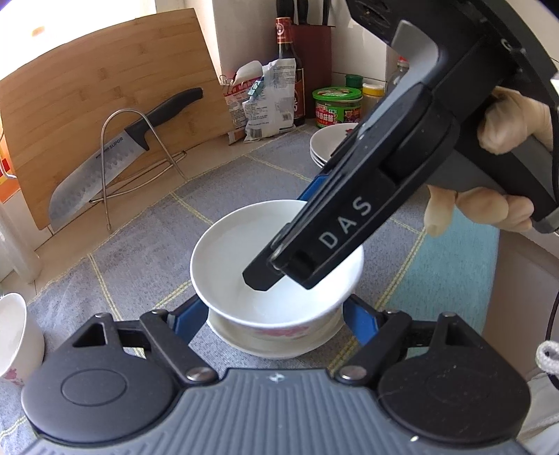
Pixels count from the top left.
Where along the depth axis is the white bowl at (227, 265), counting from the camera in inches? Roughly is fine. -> 7
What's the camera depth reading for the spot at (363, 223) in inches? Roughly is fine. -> 3
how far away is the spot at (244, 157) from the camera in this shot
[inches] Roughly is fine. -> 17
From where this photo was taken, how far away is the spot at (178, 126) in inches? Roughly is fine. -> 14
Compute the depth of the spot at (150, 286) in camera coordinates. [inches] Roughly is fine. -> 10
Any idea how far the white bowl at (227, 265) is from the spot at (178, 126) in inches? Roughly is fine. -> 11
